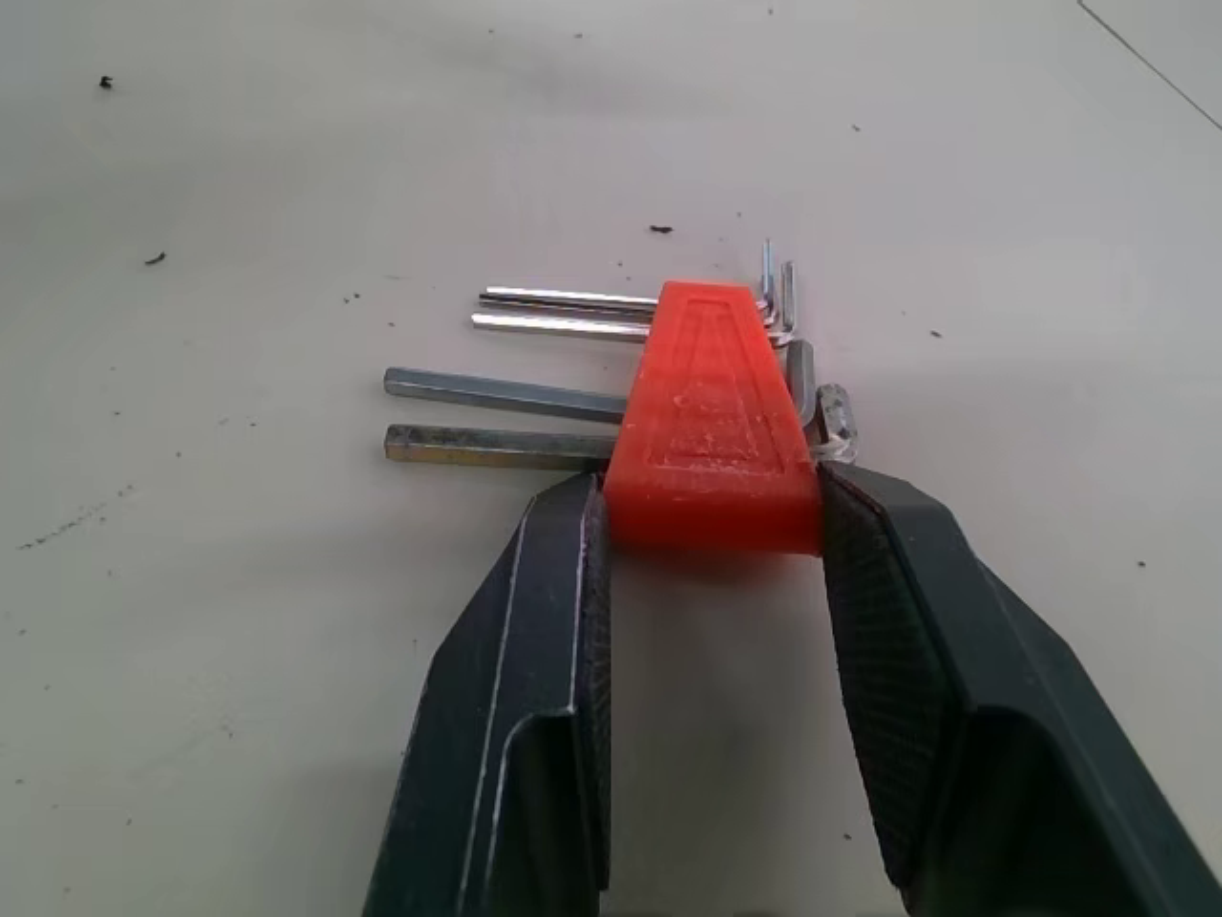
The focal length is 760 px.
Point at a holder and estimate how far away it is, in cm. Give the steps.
Position in the image: (715, 421)
Opposite edges: (625, 417), (799, 417)
Span in the image = 799 − 625 = 174 px
True span ≈ 2.3 cm
Depth = focal length × true span / span in the image = 760 × 2.3 / 174 = 10.0 cm
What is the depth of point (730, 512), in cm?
9.1
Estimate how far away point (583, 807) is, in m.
0.06
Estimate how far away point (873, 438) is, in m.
0.12
